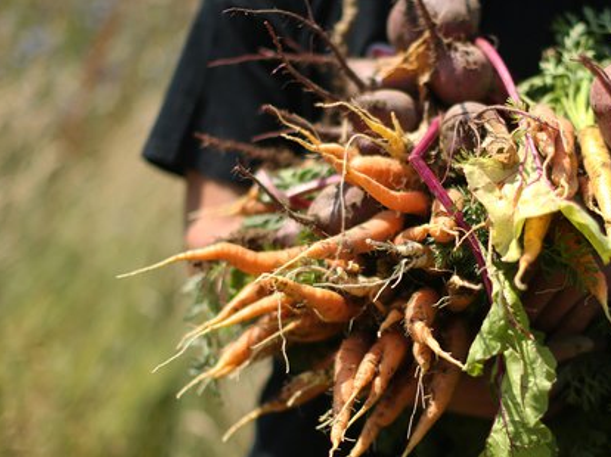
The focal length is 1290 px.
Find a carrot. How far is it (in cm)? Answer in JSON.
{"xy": [294, 252], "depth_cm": 108.7}
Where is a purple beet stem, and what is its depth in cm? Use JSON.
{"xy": [446, 196], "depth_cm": 102.4}
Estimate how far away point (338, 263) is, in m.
1.038
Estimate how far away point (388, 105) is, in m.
1.092
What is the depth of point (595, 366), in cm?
107.5
